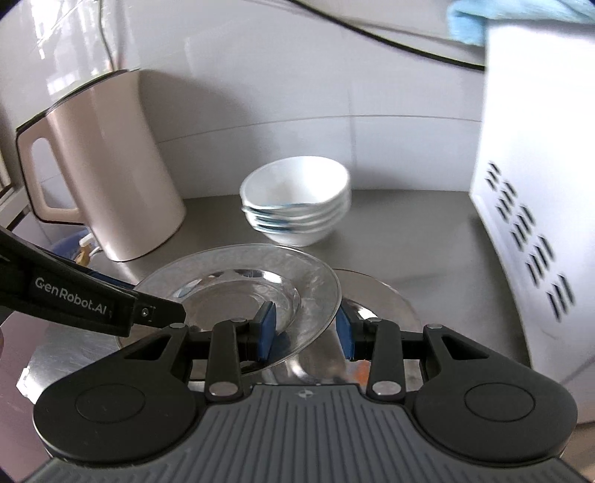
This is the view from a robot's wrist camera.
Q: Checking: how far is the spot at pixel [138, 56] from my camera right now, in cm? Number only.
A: 25.9
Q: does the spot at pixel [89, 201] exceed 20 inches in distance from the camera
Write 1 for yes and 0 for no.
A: 0
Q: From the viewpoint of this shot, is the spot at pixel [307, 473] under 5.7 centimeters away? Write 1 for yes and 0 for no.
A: 1
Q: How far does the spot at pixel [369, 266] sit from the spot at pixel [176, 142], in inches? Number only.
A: 12.7
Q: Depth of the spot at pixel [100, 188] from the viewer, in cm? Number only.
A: 26.6
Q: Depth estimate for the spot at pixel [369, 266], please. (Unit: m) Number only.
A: 0.270
